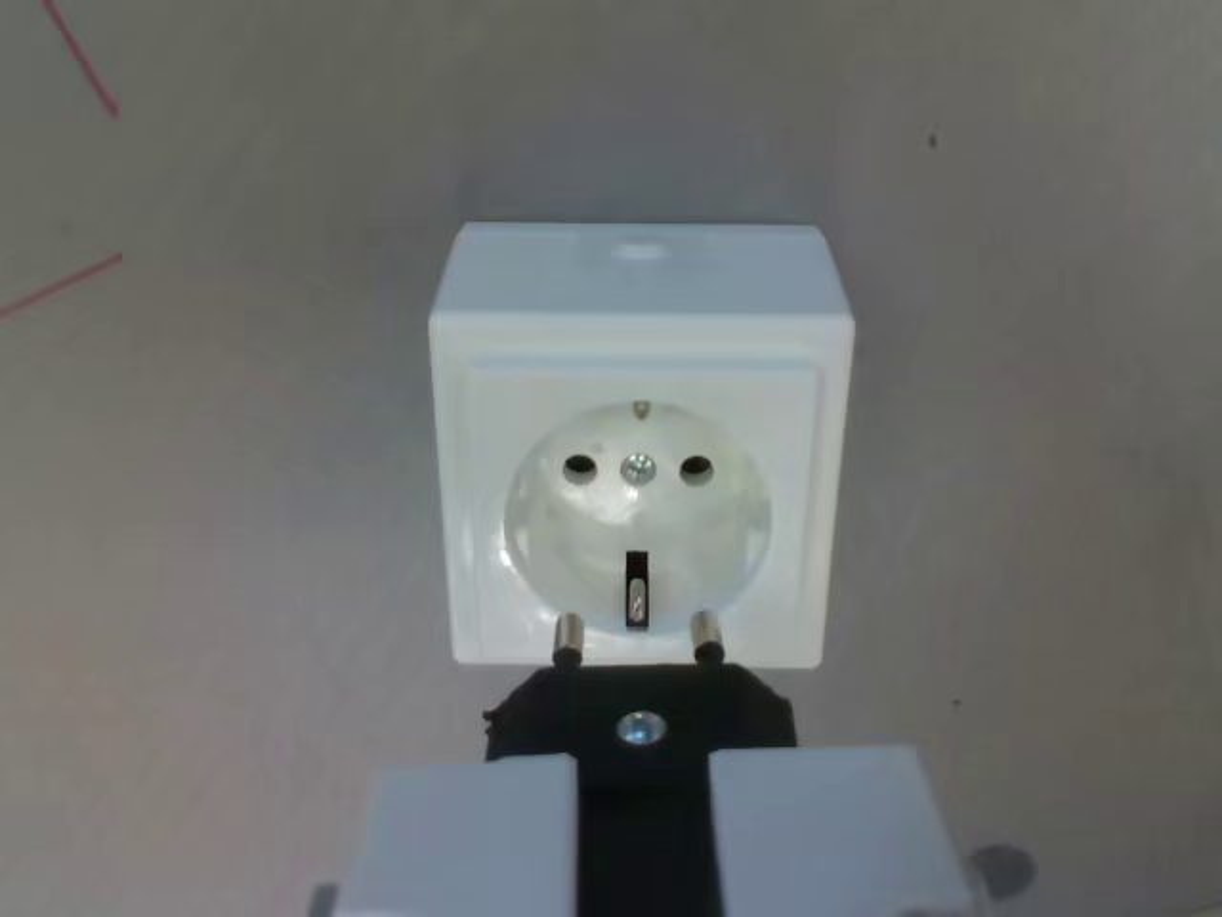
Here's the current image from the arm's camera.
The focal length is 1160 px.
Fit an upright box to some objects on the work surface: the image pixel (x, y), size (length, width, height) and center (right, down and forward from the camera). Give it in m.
1. white power socket: [640, 428]; [0.059, 0.058, 0.054]; [0.004, -0.005, 0.192] m

